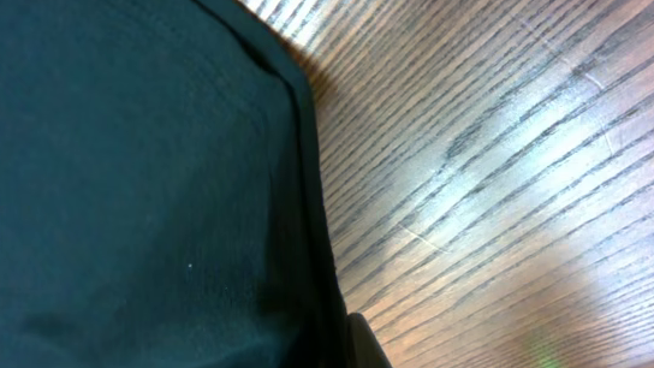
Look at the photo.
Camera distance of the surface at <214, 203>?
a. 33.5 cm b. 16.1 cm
b
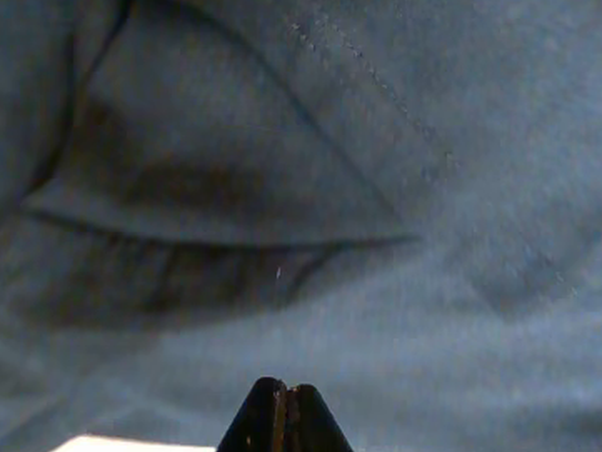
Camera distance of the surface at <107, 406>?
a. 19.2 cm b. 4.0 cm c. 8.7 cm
a
